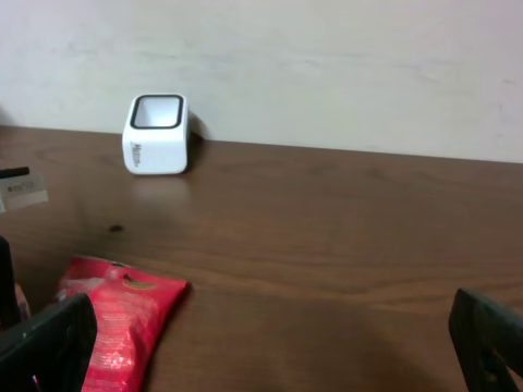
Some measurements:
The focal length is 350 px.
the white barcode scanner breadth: 3.4 inches
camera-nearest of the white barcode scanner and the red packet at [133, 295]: the red packet
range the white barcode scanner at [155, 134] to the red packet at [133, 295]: 10.5 inches
